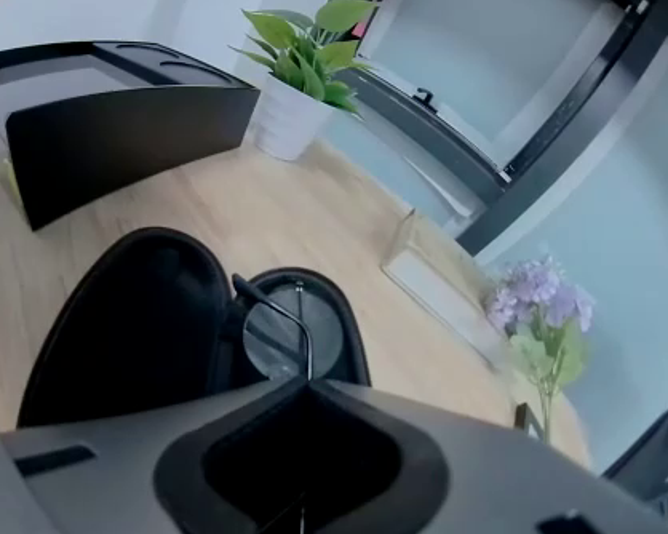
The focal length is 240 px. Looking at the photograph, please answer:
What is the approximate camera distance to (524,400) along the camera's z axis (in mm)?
260

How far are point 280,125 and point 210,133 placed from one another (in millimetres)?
103

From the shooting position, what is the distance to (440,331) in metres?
0.259

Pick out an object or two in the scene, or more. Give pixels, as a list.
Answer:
- glasses (286, 325)

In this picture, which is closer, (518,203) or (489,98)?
(518,203)

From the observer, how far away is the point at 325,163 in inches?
16.02

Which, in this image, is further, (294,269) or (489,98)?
(489,98)

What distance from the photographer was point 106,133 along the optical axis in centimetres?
10.6

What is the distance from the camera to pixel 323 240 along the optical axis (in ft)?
0.819

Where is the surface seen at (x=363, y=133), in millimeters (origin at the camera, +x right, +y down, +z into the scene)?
(115, -497, 834)

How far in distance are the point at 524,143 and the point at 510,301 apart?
77.7cm

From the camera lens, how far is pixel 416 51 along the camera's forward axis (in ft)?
2.371

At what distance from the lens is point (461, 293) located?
0.249m

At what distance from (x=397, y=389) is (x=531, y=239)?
78.1 cm

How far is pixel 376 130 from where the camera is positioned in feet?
2.633

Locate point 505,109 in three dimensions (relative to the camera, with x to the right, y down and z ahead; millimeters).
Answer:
(591, -528, 646)

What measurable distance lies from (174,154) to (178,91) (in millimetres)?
61

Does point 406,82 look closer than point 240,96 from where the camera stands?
No
